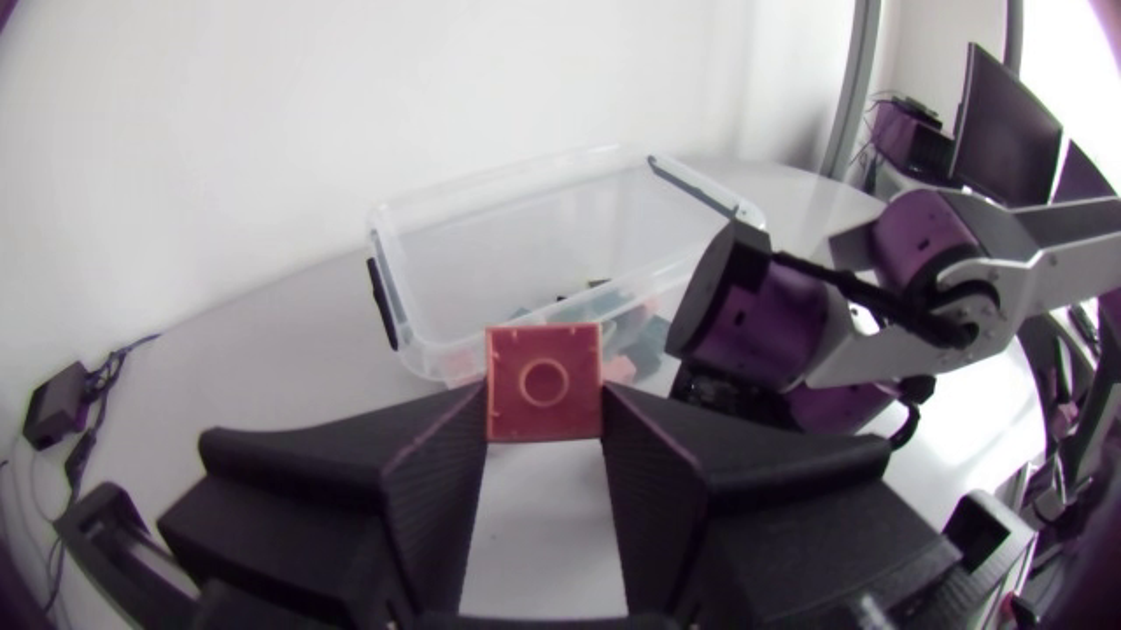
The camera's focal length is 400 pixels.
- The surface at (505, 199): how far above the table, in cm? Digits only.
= 15.2
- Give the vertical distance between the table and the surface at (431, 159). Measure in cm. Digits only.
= 10.5
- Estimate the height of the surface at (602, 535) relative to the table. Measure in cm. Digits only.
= 0.0
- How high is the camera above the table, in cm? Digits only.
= 32.3
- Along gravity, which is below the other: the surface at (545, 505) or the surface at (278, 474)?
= surface at (545, 505)
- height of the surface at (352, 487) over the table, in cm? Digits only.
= 28.1
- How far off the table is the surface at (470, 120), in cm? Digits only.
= 15.2
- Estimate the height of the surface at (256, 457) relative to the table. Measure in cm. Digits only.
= 28.3
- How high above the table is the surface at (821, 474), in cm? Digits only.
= 28.0
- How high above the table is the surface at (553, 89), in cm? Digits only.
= 17.9
